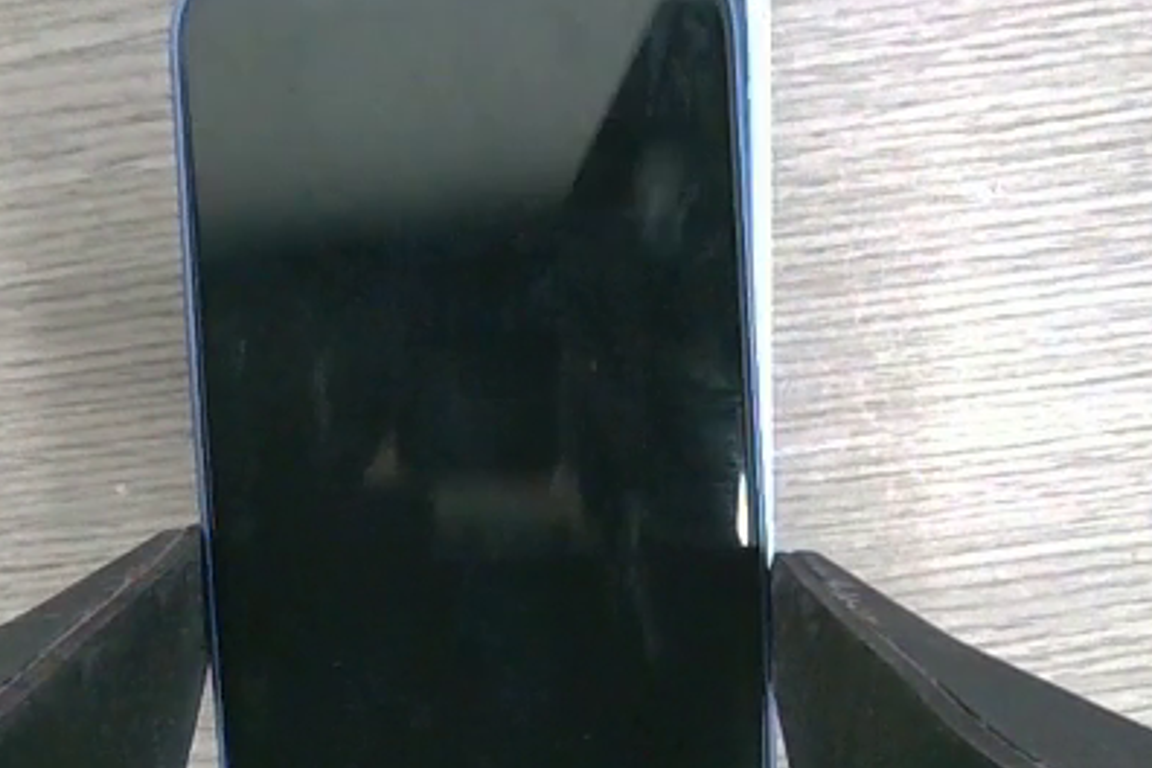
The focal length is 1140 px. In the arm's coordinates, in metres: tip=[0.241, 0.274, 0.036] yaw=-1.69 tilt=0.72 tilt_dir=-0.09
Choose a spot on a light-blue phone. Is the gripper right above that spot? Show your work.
Light-blue phone: at (478, 507)
Spot straight below the gripper: (486, 584)
Gap right in the image ≈ 0.000 m
Gap up in the image ≈ 0.011 m
Image right, in the arm's axes = (cos(yaw), sin(yaw)) = (cos(-1.69), sin(-1.69)) = (-0.119, -0.993)
Image up, in the arm's axes = (-sin(yaw), cos(yaw)) = (0.993, -0.119)
Move = gap right × image right + gap up × image up = 0.000 × (-0.119, -0.993) + 0.011 × (0.993, -0.119) = (0.011, -0.001) m
Goal = tip + move = (0.241, 0.274) + (0.011, -0.001) = (0.252, 0.273) m
Length of the move = √(0.011² + (-0.001)²) = 0.011 m
Lined up (within 0.02 m)? 0.011 < 0.02, so yes
